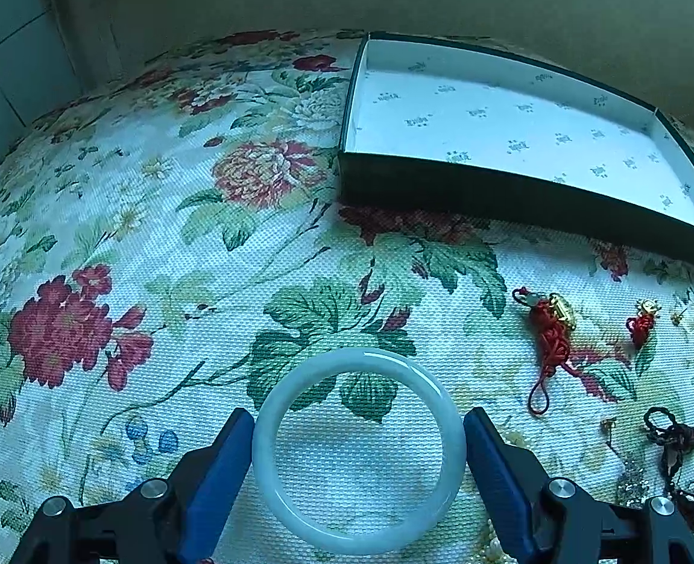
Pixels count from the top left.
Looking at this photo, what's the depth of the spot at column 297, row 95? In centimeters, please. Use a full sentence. From the viewpoint of this photo, the spot at column 297, row 95 is 27.9 centimetres away.
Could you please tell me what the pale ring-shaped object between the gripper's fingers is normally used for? Wearing on the wrist as jewellery
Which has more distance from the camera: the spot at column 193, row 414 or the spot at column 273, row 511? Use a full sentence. Of the spot at column 273, row 511 and the spot at column 193, row 414, the camera is farther from the spot at column 193, row 414.
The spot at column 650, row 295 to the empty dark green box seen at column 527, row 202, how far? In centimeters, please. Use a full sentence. The vector from the spot at column 650, row 295 to the empty dark green box seen at column 527, row 202 has a length of 10.1 centimetres.
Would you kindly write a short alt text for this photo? A two-fingered gripper is positioned around a pale bangle, with an open box and small red-corded trinkets nearby.
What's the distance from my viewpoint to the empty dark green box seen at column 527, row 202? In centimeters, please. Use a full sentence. The distance from the camera to the empty dark green box seen at column 527, row 202 is 18.2 centimetres.
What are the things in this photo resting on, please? A floral-patterned cloth
